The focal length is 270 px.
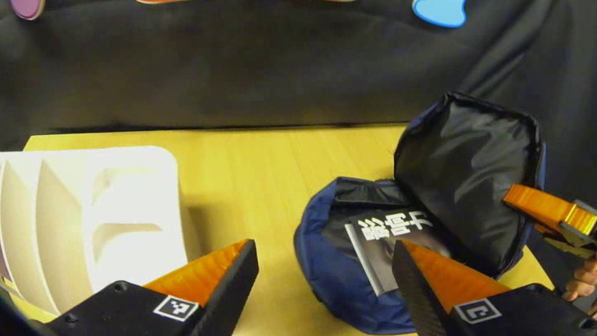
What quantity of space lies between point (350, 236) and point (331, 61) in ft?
1.07

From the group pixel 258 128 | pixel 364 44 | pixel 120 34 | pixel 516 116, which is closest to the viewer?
pixel 516 116

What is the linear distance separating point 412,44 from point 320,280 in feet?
1.57

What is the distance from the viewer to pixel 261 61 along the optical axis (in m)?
0.38

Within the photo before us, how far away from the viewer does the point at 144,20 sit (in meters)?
0.26

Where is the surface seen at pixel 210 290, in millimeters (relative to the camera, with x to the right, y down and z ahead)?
(-38, 59, 95)

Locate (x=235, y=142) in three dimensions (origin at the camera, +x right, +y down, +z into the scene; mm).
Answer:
(-129, -57, 522)

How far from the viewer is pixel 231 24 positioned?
30.6 cm

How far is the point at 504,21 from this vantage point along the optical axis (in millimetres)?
371

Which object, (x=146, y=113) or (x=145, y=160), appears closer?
(x=145, y=160)

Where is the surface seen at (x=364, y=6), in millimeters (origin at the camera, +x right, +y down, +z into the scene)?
(98, -281, 324)

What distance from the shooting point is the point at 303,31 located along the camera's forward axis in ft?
1.14

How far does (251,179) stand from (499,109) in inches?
15.79

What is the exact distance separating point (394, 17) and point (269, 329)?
22.55 inches

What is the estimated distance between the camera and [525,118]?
177 mm

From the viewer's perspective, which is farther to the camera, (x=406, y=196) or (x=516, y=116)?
(x=406, y=196)

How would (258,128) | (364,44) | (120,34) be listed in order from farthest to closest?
(258,128), (364,44), (120,34)

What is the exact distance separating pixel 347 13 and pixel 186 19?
0.793 feet

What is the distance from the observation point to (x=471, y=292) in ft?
0.26

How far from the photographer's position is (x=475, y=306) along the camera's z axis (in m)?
0.06

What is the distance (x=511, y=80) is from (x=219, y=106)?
2.389 feet

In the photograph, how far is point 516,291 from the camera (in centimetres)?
6.3

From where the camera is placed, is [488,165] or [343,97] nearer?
[488,165]
